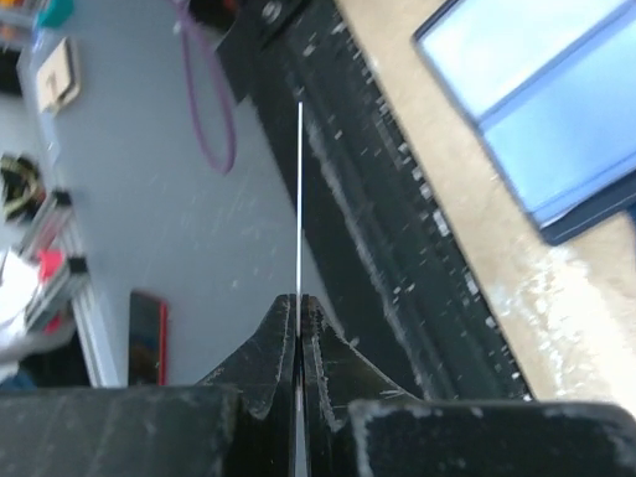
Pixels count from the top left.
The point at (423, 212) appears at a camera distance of 323 millimeters.
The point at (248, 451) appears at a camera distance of 47 millimeters.
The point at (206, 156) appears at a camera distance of 474 millimeters.
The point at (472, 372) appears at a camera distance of 303 millimeters.
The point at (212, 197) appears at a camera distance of 471 millimeters.
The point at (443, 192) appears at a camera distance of 316 millimeters.
